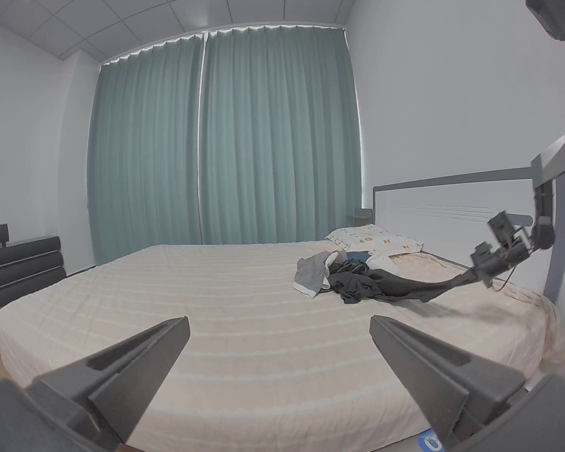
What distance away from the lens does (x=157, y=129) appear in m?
1.832

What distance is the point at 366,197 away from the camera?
188.3 centimetres

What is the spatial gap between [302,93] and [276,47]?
0.690 m

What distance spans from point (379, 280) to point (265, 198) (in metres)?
1.508

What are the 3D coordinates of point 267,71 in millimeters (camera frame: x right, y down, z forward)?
(-154, -1677, 1803)

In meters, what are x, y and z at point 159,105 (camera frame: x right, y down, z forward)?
(-1.404, -1.373, 1.793)

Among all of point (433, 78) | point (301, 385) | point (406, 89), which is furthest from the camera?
point (406, 89)

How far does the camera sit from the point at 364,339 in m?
0.433

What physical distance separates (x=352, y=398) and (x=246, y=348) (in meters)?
0.260

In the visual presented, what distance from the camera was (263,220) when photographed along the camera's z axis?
2002 mm

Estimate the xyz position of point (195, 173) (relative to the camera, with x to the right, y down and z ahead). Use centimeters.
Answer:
(-89.9, -54.7, 190.7)

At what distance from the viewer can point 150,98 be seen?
1774mm

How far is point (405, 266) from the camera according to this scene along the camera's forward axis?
0.910 meters

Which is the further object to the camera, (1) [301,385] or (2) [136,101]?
(2) [136,101]

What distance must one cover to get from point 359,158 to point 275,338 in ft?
6.524

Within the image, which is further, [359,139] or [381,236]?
[359,139]

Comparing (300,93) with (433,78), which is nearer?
(433,78)

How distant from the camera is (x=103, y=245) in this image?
6.456ft

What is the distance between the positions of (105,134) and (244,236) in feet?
7.291

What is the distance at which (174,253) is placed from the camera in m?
1.328

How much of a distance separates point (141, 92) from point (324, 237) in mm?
2754

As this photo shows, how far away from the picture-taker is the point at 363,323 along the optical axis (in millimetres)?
499

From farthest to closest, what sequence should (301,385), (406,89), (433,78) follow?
(406,89), (433,78), (301,385)
